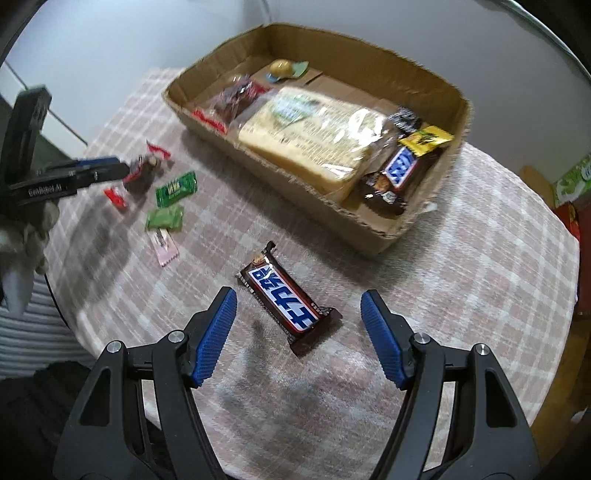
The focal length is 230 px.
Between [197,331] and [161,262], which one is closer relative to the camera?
[197,331]

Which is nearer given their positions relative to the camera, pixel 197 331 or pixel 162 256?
pixel 197 331

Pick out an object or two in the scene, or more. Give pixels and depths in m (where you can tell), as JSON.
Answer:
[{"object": "large pale packet", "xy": [314, 137], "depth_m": 0.146}, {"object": "cardboard box", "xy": [296, 177]}, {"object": "brown chocolate bar", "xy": [286, 295], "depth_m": 0.143}]

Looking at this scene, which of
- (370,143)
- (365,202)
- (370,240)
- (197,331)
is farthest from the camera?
(365,202)

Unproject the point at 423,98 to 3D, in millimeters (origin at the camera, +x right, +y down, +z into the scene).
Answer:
(121, -129, 164)

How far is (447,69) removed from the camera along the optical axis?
1.207ft

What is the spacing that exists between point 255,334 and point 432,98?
0.832 feet

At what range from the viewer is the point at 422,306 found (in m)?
0.146

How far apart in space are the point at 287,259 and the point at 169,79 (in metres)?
0.369

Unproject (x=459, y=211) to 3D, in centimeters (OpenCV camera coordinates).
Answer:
(14.3, -2.0, 16.2)

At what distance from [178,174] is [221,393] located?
209 millimetres

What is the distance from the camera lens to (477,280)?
5.64 inches

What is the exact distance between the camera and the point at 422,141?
0.150 meters

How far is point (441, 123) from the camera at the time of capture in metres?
0.168

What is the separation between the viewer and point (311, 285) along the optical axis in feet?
0.530

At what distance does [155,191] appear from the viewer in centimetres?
20.5

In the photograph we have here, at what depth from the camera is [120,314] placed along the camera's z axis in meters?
0.168

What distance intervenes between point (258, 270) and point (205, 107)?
0.163m
